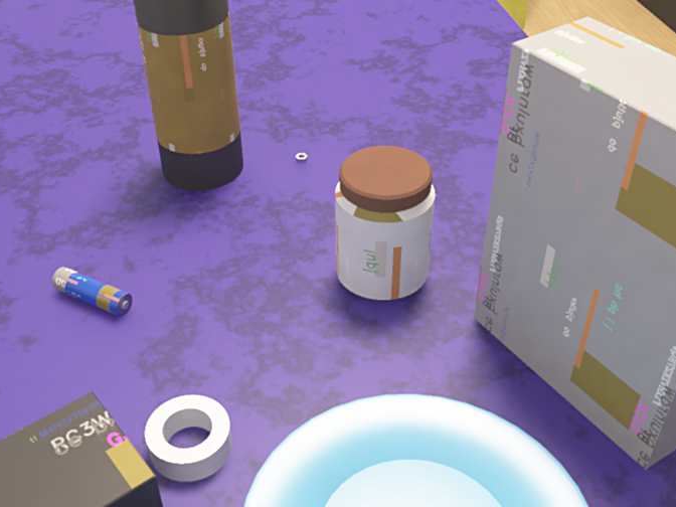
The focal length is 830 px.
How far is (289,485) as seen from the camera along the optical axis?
19.43 inches

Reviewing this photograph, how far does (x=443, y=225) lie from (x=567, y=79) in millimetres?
263

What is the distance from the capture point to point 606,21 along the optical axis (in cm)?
247.0

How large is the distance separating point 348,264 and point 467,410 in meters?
0.14

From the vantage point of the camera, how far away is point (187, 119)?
694mm

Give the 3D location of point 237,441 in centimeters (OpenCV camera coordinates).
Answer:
(-6.5, 12.1, 53.2)

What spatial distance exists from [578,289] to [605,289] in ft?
0.07

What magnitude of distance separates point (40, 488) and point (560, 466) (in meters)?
0.30

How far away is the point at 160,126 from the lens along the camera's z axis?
2.336 feet

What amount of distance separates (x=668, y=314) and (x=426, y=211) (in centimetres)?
18.7

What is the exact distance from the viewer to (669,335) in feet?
1.50

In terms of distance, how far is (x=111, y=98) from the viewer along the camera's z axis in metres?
0.87

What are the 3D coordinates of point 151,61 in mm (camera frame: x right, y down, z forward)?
(-152, -156, 670)

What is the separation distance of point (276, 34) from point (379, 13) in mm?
135

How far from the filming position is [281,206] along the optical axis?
723 millimetres

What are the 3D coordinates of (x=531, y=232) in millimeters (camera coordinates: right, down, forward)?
(120, -13, 524)

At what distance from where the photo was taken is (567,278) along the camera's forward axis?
51.1cm

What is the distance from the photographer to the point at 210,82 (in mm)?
680
